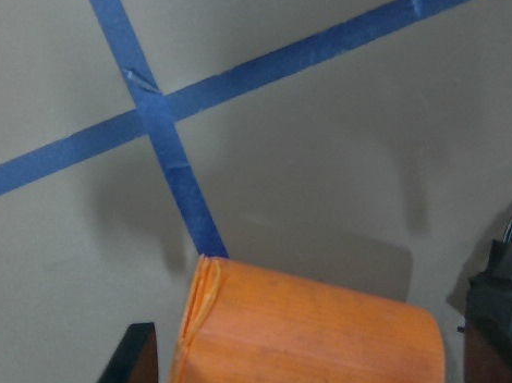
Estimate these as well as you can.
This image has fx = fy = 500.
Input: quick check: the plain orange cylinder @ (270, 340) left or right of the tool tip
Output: left
